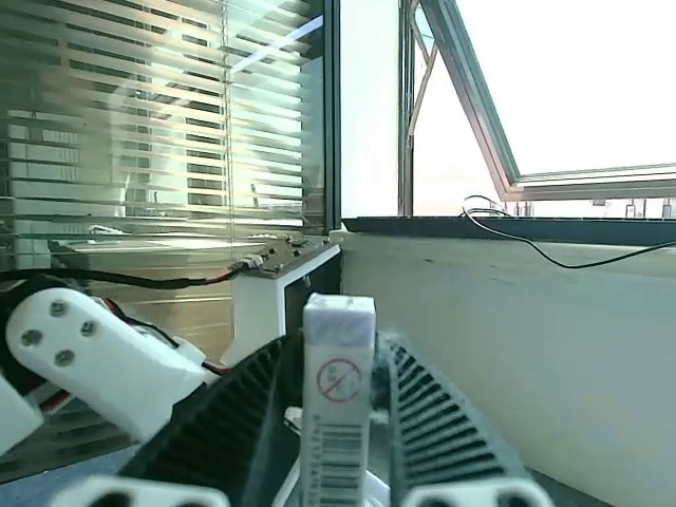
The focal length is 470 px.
Which is farther from the spot the photo was taken from, point column 526, row 34 or point column 236, row 459? Use a full sentence.
Of the pair point column 526, row 34 and point column 236, row 459, the one farther out is point column 526, row 34.
So how far away from us is point column 363, row 305 in this picture? A rough figure will do. Use a full sentence.
The distance from the camera to point column 363, row 305 is 11 centimeters.
Could you work out the distance between point column 363, row 305 and point column 534, row 93? A rough figure will do. Use a full sentence.
The distance separating point column 363, row 305 and point column 534, row 93 is roughly 93 centimeters.
What's the camera's distance to point column 534, row 93? A rough figure will do. Use a full sentence.
From the viewpoint of this photo, point column 534, row 93 is 92 centimeters away.
Point column 616, row 327 — depth? A rough figure will do. Use a full sentence.
Point column 616, row 327 sits 47 centimeters from the camera.
If you measured from the camera, how much farther would point column 27, row 228 be than point column 474, row 470? A rough figure will do. Use a full sentence.
The front-to-back separation from point column 474, row 470 back to point column 27, row 228 is 52 centimeters.
From point column 236, row 459, how far is point column 616, row 327? A rough figure will do. Reply in plain English.
Straight-line distance, point column 236, row 459 to point column 616, row 327: 48 centimeters.
